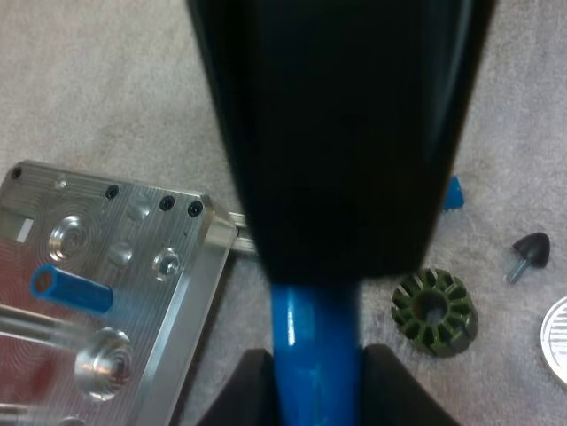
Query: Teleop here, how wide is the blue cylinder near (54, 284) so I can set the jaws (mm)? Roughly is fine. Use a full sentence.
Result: The real-world width of the blue cylinder near (54, 284) is close to 17 mm.
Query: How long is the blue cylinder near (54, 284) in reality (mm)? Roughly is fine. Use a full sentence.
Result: The length of the blue cylinder near (54, 284) is about 47 mm.
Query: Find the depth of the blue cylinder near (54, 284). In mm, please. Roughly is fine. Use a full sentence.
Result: From where the picture was taken, the blue cylinder near (54, 284) is about 290 mm away.
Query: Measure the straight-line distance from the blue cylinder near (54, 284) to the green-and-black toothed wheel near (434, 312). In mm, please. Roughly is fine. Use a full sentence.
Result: distance from the blue cylinder near (54, 284) to the green-and-black toothed wheel near (434, 312) is roughly 201 mm
